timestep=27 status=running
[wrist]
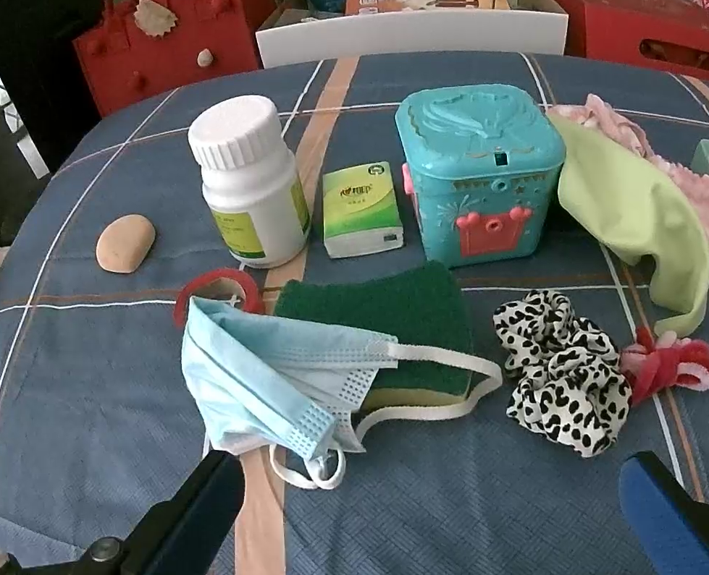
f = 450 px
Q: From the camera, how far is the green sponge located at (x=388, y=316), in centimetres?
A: 21
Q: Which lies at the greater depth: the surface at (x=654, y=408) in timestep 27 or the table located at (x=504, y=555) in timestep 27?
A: surface at (x=654, y=408) in timestep 27
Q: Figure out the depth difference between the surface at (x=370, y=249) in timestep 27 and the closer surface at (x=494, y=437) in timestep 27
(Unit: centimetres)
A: 8
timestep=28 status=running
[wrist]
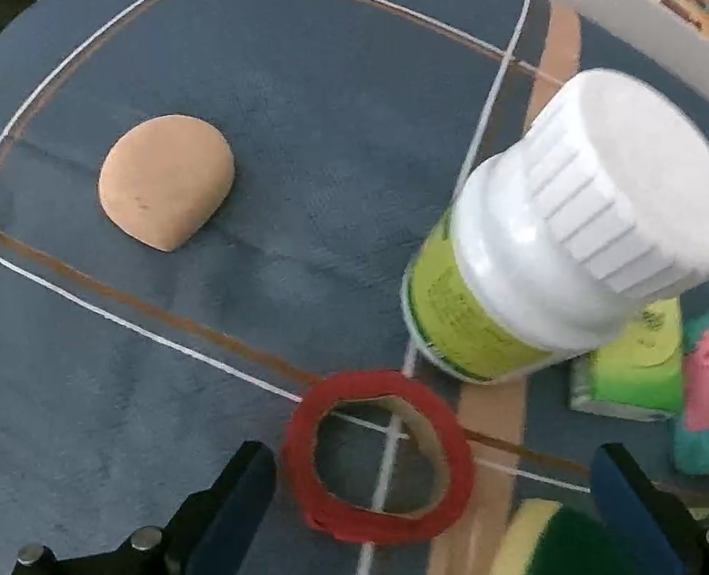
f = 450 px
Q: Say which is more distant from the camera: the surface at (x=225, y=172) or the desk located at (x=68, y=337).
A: surface at (x=225, y=172)
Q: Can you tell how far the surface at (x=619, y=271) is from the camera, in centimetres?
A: 7
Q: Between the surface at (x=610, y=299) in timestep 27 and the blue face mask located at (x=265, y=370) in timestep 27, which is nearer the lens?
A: blue face mask located at (x=265, y=370) in timestep 27
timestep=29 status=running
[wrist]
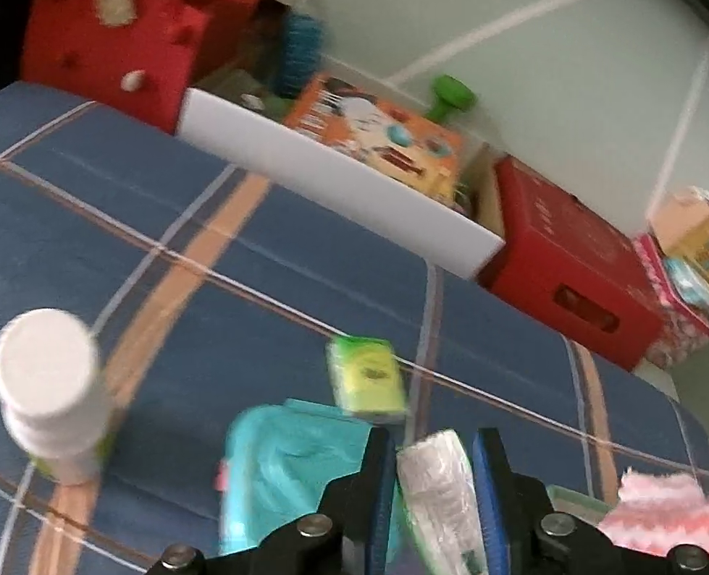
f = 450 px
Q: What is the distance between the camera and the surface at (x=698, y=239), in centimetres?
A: 65
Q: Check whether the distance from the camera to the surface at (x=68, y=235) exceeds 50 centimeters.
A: no
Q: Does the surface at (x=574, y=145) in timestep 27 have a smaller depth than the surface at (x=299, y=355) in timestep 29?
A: yes
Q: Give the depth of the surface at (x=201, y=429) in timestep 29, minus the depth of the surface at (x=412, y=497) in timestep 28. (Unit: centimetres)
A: 13
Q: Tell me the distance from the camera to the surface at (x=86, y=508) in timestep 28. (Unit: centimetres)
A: 11
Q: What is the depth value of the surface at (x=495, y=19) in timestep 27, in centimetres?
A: 47
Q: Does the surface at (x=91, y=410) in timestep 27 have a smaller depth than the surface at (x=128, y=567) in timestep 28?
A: no
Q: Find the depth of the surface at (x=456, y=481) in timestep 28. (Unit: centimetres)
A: 12
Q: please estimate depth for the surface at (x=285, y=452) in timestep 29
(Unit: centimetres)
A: 19
